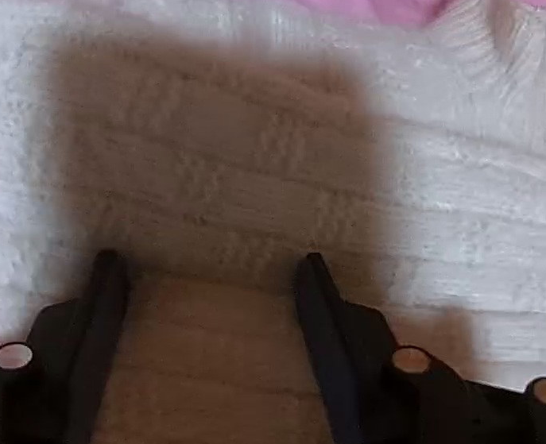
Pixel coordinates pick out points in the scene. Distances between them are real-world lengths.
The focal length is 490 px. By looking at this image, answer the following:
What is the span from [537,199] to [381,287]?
7.0 centimetres

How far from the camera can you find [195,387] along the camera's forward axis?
105 millimetres

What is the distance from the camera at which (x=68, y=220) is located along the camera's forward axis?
10.3cm

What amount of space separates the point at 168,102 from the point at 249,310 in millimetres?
54

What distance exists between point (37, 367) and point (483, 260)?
0.418 ft

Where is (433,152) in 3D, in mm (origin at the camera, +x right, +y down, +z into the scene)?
(50, -20, 144)

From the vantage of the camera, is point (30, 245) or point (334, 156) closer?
point (30, 245)

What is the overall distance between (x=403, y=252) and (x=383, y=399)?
0.206ft

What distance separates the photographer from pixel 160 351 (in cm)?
10.8

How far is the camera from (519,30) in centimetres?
17.1

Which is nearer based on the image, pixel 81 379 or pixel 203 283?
pixel 81 379

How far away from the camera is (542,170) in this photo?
156 mm

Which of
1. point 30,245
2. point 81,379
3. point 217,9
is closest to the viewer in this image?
point 81,379

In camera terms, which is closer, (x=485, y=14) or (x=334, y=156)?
(x=334, y=156)

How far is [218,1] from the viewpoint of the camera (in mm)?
130

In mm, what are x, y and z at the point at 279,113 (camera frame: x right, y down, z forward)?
(2, -27, 122)

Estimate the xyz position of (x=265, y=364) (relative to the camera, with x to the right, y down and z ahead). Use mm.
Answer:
(-1, 34, 114)

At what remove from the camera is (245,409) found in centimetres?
10.6

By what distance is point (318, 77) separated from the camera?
0.139 meters

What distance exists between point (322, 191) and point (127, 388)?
68 mm

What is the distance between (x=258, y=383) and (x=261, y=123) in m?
0.063

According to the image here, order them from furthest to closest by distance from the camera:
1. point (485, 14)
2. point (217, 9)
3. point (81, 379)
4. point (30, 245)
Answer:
1. point (485, 14)
2. point (217, 9)
3. point (30, 245)
4. point (81, 379)

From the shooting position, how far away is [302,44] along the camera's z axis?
140mm
